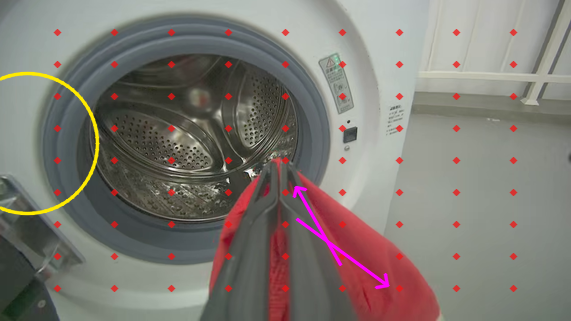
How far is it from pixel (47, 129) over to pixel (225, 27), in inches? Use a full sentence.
Taking depth into account, pixel (47, 129) and pixel (225, 27) are 7.8 inches apart.
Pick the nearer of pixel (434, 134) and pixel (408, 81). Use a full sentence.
From the camera's viewpoint, the closer of pixel (434, 134) and pixel (408, 81) is pixel (408, 81).
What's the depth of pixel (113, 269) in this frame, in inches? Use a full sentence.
From the viewpoint of this photo, pixel (113, 269) is 12.0 inches away.
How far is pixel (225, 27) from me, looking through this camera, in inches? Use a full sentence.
In camera coordinates, pixel (225, 27) has a depth of 8.4 inches.
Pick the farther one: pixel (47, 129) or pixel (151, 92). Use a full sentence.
Between pixel (47, 129) and pixel (151, 92), the one lying at greater depth is pixel (151, 92).
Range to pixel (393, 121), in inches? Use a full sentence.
The camera sees pixel (393, 121) at a depth of 12.9 inches.
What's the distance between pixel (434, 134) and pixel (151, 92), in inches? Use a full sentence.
Going straight from pixel (434, 134) to pixel (151, 92) covers 52.9 inches.
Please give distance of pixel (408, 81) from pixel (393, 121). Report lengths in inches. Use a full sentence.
The estimated distance from pixel (393, 121) to pixel (408, 81) is 2.3 inches.
